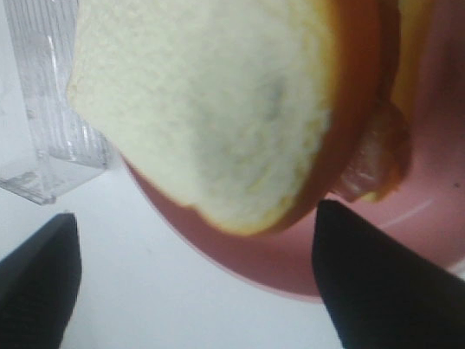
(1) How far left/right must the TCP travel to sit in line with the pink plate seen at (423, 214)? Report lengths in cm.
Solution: Right: 7.9 cm.
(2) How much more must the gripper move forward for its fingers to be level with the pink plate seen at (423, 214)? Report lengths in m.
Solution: 0.023 m.
